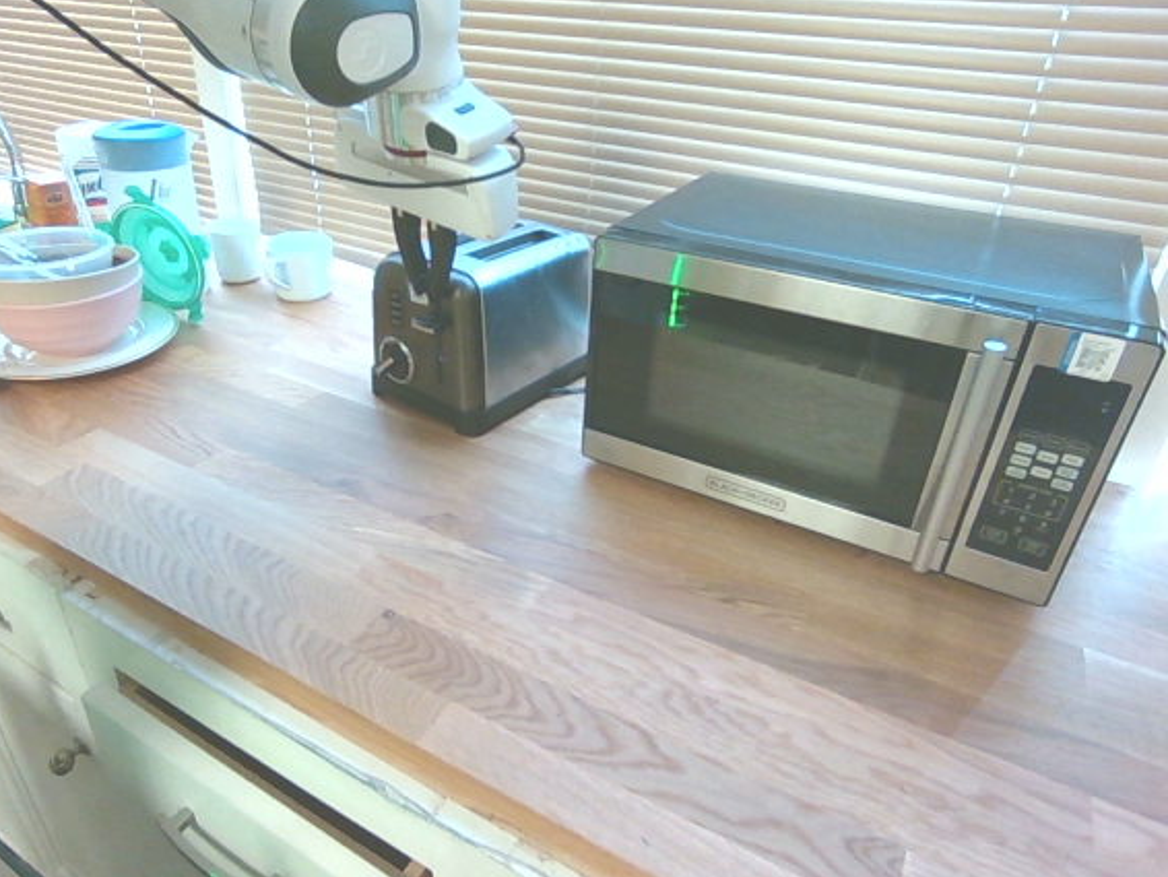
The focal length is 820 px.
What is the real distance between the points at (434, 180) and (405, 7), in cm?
15.7
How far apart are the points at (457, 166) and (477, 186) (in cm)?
2.4
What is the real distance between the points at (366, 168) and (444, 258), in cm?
11.0
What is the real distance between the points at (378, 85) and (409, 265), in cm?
23.4
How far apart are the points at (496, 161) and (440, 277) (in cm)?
14.9
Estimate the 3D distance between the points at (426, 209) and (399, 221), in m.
0.05
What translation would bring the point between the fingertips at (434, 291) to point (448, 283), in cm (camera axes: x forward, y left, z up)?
-2.4, -1.6, 0.4
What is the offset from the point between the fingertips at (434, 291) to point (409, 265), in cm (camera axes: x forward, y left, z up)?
-1.8, 2.3, 2.4
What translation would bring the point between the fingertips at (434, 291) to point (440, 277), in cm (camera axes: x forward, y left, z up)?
-3.8, -0.9, 0.8
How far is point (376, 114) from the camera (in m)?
0.68
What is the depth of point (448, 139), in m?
0.66
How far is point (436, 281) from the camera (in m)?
0.80
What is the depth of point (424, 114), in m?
0.66
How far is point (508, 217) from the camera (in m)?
0.71
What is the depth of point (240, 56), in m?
0.61
